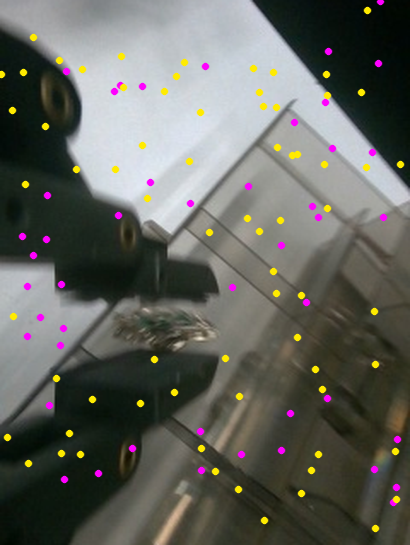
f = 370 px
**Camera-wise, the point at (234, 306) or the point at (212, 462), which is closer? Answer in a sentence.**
The point at (212, 462) is nearer the lens.

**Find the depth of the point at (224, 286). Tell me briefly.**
Estimated at 20.6 cm.

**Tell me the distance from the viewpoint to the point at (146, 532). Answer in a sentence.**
It's 15.2 cm away.

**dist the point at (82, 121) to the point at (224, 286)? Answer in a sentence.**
The distance is about 11.5 cm.

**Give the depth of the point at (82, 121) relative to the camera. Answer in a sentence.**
I'd say 19.6 cm.

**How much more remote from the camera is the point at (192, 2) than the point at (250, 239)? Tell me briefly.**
Roughly 3.9 cm.

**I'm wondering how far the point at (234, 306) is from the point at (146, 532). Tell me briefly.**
Just about 11.3 cm.

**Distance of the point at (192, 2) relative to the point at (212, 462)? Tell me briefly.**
Straight line: 29.4 cm.

